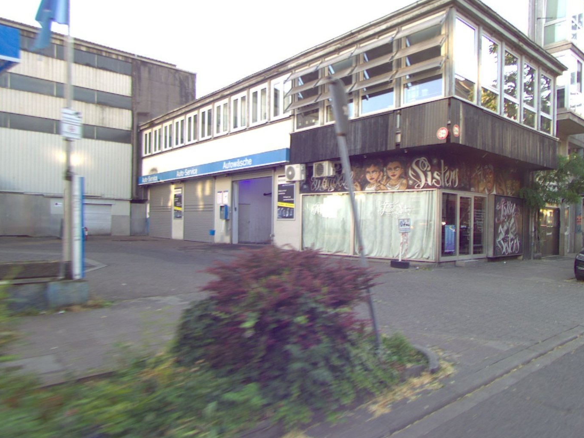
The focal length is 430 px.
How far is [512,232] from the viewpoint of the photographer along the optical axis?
16.2 meters

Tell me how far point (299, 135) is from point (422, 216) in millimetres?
5296

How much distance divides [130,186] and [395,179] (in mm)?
18651

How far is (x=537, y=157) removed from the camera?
49.6ft

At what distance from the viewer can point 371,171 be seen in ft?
48.0

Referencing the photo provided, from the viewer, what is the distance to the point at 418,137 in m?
12.0

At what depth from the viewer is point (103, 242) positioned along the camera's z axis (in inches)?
777

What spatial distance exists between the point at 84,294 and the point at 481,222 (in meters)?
13.1

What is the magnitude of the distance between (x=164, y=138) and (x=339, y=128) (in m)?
22.1

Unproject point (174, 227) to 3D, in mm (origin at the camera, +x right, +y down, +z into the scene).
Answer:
(-6880, 448, 24684)

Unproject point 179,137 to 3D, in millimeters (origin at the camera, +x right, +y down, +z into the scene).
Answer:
(-6204, -4318, 23237)

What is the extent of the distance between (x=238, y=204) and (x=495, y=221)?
451 inches

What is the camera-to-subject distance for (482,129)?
1234 centimetres

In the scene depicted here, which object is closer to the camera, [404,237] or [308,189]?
[404,237]

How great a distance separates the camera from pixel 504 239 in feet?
52.0

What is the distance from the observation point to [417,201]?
13768 millimetres

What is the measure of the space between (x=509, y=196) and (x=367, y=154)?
6003 mm

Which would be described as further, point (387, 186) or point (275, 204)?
point (275, 204)

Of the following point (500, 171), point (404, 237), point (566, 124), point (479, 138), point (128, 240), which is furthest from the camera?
point (128, 240)

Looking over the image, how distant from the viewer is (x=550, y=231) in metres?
19.8

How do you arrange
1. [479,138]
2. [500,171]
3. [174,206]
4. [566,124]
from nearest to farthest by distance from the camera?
[479,138], [500,171], [566,124], [174,206]

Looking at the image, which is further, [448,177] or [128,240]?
[128,240]

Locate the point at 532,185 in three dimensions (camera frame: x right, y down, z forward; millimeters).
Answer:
(9420, -1268, 16948)
